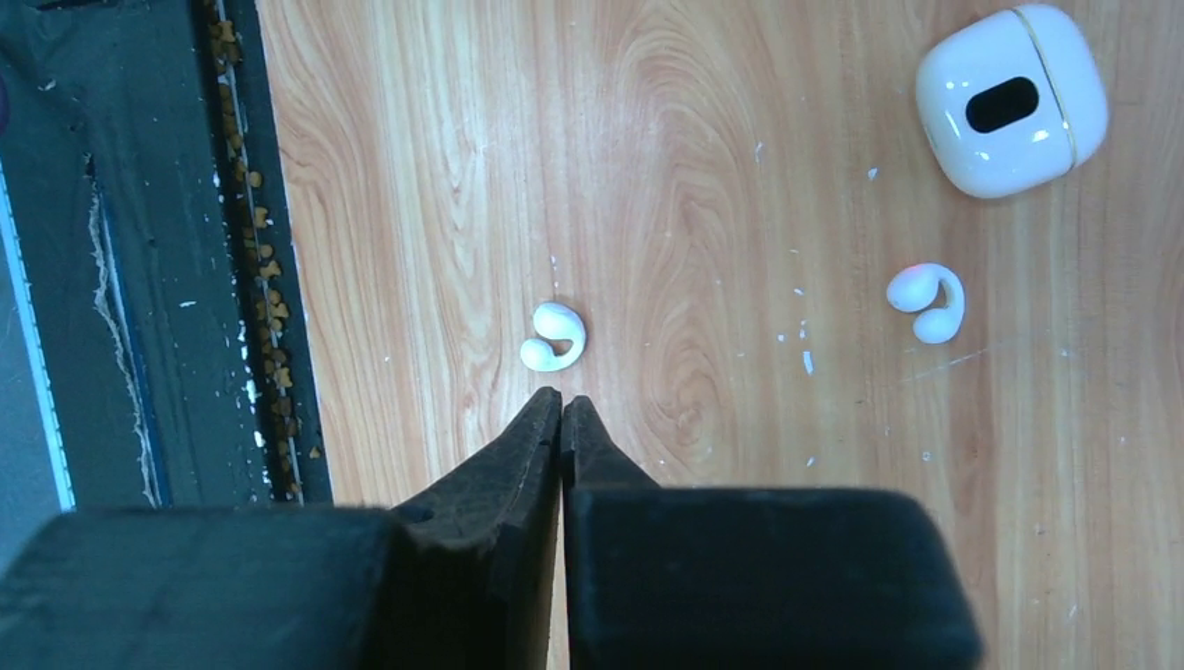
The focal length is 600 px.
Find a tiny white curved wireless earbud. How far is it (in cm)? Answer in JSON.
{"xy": [556, 321], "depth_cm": 23.4}
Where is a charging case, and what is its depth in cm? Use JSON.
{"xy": [1008, 80], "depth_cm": 17.6}
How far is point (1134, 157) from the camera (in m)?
0.191
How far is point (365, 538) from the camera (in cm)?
3.7
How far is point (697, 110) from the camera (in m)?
0.219
